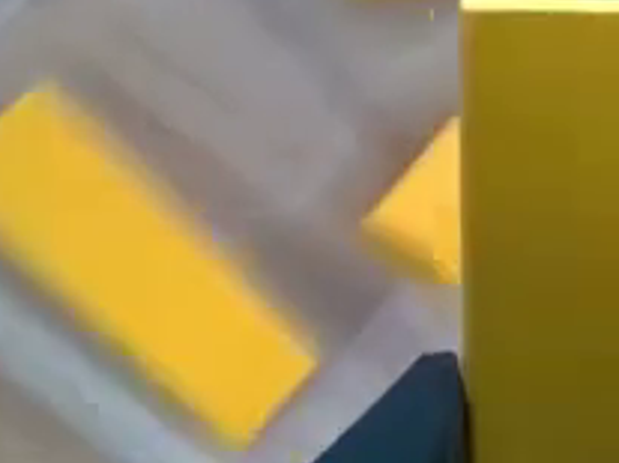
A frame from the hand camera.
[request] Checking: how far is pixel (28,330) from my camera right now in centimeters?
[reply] 23.7 centimeters or so.
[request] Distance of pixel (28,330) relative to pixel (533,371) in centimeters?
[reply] Roughly 17.4 centimeters in a straight line.
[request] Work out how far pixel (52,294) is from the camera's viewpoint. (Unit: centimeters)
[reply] The camera is 23.8 centimeters from pixel (52,294).
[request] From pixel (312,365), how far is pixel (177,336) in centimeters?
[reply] About 3.4 centimeters apart.
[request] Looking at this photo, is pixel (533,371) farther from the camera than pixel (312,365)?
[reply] nope
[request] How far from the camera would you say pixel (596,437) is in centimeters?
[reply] It's 8.5 centimeters away.
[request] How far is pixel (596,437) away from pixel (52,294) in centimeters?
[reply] Around 17.5 centimeters.
